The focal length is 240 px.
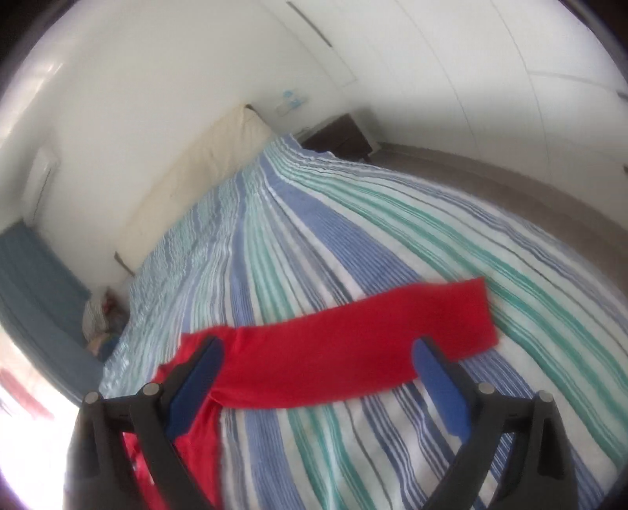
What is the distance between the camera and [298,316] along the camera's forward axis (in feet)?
0.989

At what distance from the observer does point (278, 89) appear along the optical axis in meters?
1.384

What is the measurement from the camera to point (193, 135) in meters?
1.391

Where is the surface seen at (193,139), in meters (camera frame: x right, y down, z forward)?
(-0.907, -0.957, 1.407)

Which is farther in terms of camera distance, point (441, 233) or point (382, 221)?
point (382, 221)

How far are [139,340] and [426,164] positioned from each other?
5.650ft

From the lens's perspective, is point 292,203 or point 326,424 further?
point 292,203

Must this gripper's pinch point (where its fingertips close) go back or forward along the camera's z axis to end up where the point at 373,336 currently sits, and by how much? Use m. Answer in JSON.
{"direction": "forward", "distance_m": 0.083}

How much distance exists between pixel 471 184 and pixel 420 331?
102.5cm

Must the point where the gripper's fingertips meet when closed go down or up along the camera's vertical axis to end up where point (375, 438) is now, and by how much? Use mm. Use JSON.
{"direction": "down", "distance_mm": 94}

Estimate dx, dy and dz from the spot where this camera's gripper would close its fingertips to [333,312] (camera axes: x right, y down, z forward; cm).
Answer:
(1.6, 1.0, 13.5)

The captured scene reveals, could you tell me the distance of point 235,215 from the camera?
3.470 feet

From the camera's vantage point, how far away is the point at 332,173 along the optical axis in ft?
1.799

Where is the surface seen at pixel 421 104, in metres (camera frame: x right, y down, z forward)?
(0.505, -0.802, 0.889)

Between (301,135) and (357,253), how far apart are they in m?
1.543

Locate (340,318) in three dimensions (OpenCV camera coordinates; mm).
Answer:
(24, 51, 252)

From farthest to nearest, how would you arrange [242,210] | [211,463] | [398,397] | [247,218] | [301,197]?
1. [242,210]
2. [247,218]
3. [301,197]
4. [211,463]
5. [398,397]

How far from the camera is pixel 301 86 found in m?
1.408

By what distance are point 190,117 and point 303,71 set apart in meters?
0.899

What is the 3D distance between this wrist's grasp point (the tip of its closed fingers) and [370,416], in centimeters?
9.9

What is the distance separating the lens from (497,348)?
0.135 metres

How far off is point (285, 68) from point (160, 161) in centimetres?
115.7

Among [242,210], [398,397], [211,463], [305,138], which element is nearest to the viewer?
[398,397]

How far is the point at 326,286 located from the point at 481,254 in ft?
0.607

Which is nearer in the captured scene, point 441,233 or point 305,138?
point 441,233

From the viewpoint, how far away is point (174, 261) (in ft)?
4.371

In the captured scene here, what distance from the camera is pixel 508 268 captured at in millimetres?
162
